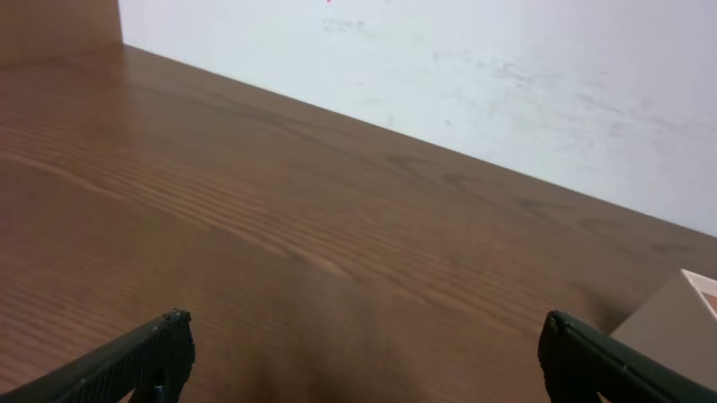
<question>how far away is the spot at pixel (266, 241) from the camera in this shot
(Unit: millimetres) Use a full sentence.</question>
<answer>The camera is separated from the spot at pixel (266, 241) by 340 mm.</answer>
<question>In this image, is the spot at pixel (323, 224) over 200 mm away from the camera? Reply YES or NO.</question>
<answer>YES.</answer>
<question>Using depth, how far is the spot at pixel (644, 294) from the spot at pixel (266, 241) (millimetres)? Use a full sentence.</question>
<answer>The Euclidean distance from the spot at pixel (644, 294) to the spot at pixel (266, 241) measures 432 mm.</answer>
